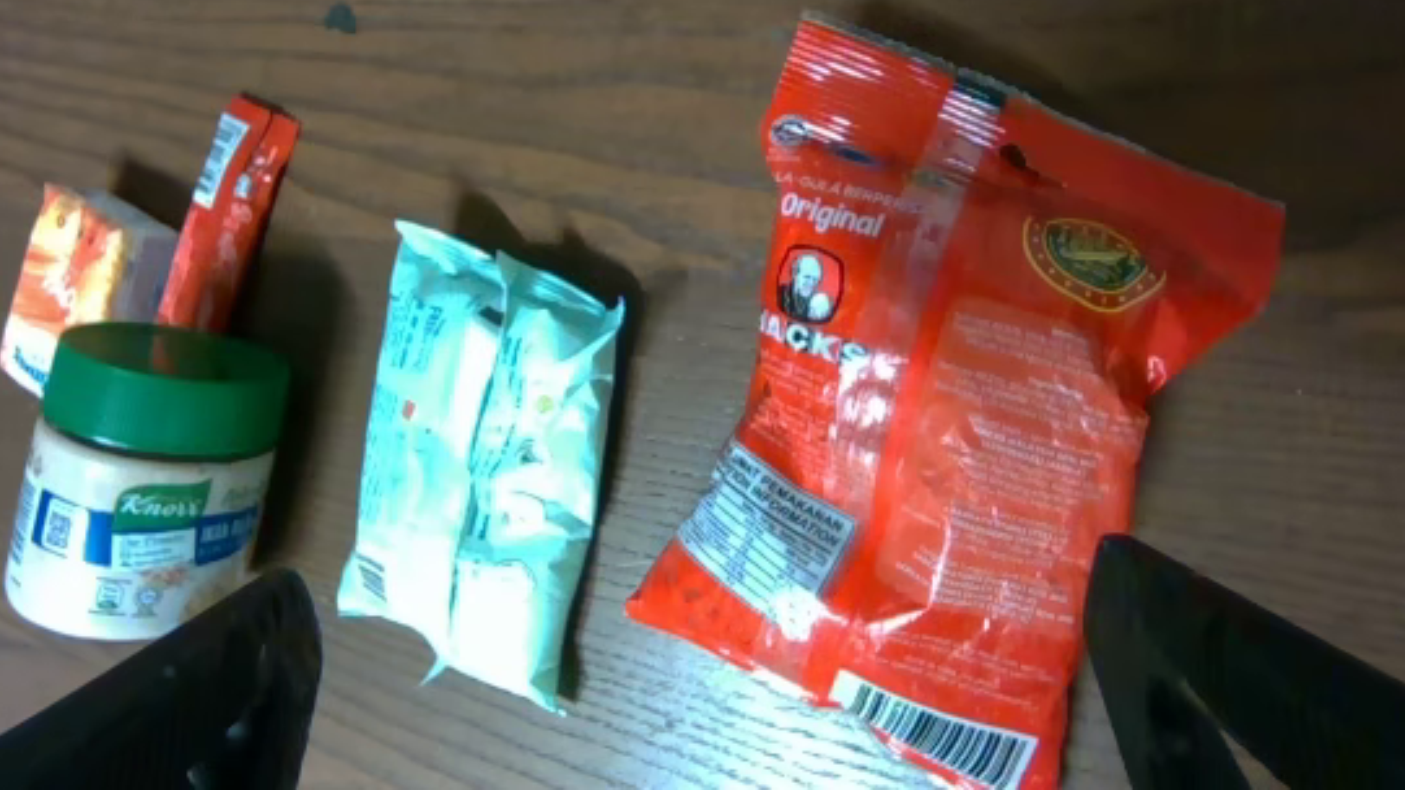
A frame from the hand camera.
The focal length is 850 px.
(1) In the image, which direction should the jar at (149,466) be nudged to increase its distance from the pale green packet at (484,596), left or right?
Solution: left
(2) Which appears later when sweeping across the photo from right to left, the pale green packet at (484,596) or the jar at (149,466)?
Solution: the jar
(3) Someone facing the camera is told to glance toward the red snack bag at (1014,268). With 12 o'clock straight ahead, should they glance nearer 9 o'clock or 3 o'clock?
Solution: 9 o'clock
